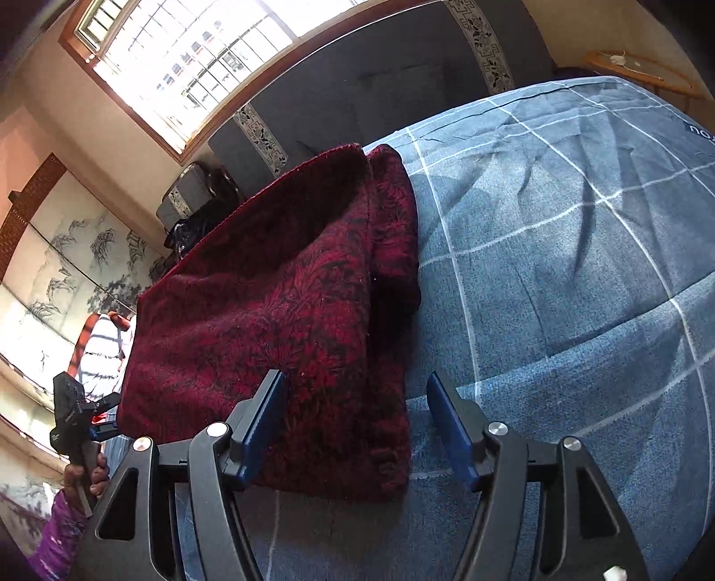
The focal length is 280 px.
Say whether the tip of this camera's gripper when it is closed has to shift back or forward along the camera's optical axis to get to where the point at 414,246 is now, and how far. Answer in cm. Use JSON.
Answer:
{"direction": "forward", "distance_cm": 4.1}

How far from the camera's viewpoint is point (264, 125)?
0.99 meters

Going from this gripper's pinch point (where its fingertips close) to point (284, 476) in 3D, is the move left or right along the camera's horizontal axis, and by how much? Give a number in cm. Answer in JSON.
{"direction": "left", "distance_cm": 3.7}

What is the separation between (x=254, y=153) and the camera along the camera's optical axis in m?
1.10

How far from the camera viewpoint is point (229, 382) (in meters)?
0.15

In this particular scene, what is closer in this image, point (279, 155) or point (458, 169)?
point (458, 169)

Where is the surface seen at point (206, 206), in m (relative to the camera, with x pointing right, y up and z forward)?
(-0.675, 0.437, 1.053)

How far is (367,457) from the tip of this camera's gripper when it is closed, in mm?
38

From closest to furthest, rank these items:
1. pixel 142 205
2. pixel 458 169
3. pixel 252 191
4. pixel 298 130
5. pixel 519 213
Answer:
pixel 519 213
pixel 458 169
pixel 298 130
pixel 252 191
pixel 142 205

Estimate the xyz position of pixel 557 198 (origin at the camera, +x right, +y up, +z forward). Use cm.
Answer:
(13.7, 7.1, 14.0)

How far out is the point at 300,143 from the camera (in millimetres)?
1029

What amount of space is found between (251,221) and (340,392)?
0.17 meters

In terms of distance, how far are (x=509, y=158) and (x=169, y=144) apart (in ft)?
5.99

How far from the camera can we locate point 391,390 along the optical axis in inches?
5.00

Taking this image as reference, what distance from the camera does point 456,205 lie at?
189 millimetres

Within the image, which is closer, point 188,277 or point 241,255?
point 241,255

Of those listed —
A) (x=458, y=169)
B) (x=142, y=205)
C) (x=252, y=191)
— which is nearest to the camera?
(x=458, y=169)

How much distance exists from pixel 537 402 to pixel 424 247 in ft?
0.41

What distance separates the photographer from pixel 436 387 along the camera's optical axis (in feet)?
0.33

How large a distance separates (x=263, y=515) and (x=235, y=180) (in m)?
1.43

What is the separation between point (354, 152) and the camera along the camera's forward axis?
0.17m

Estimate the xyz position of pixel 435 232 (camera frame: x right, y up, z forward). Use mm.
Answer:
(56, 50, 185)

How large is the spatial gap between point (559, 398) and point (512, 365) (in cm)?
3.0

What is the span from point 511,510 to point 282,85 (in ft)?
4.22

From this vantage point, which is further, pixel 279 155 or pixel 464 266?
pixel 279 155

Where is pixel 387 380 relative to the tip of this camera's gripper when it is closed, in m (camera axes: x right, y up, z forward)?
(0.014, -0.002, 0.002)

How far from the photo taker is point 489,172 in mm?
190
